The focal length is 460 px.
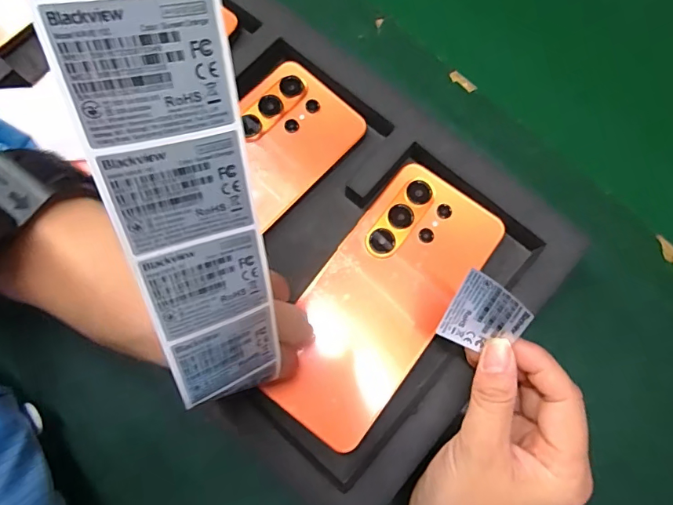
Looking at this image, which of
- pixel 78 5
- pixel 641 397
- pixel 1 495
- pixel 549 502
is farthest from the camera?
pixel 641 397

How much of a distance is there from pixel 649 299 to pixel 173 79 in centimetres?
31.3

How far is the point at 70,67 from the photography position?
0.11 metres

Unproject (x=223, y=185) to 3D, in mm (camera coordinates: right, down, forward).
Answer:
(-36, -21, 145)

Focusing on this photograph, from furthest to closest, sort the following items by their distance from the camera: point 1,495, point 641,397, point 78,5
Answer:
point 641,397 > point 1,495 > point 78,5

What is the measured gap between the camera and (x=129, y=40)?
0.366ft

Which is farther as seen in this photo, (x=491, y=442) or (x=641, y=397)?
(x=641, y=397)

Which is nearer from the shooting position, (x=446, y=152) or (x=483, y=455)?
(x=483, y=455)

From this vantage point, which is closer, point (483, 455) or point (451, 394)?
point (483, 455)

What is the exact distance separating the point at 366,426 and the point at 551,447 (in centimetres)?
9.7

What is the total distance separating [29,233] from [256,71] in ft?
0.60

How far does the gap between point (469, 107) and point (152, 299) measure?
0.873ft

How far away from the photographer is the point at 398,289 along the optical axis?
0.28 meters

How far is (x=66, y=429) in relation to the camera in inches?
11.11

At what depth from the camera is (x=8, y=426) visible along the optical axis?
0.24 m

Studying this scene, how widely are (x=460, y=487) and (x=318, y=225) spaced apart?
170 millimetres

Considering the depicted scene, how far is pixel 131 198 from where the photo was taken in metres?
0.14

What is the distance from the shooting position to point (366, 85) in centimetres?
30.5

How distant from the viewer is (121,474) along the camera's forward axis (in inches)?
10.87

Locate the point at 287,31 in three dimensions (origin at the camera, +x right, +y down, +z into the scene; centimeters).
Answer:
(-3.3, -14.8, 30.6)

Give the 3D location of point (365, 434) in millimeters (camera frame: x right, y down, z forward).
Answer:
(16, 103, 258)

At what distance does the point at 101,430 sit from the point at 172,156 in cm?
22.8

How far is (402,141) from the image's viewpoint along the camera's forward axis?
0.29 meters
